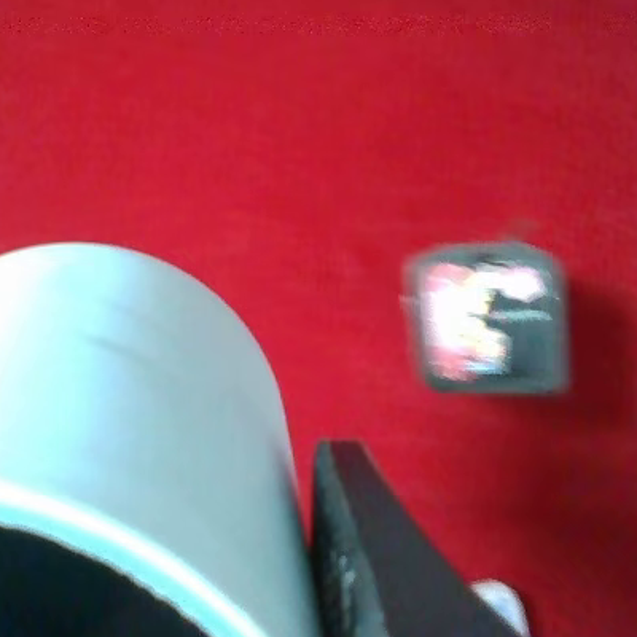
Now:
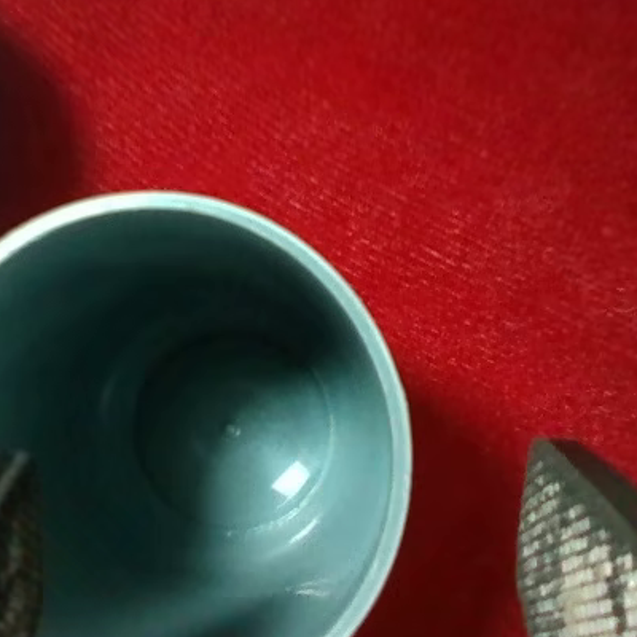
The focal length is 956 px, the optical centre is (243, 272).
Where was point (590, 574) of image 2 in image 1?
moved
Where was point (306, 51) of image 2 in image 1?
out of view
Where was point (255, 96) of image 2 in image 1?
out of view
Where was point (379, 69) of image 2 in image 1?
out of view
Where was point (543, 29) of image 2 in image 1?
out of view
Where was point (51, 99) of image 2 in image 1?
out of view
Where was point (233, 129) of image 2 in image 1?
out of view
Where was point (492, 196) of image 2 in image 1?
out of view
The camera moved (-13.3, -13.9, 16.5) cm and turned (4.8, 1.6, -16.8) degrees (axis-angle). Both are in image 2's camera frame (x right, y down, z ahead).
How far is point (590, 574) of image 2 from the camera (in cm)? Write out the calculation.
Same point in image 1: it moved, so can't triangulate
Estimated depth ≈ 11.4 cm
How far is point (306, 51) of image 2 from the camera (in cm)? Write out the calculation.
Same point in image 1: out of view, so can't triangulate
Estimated depth ≈ 23.7 cm
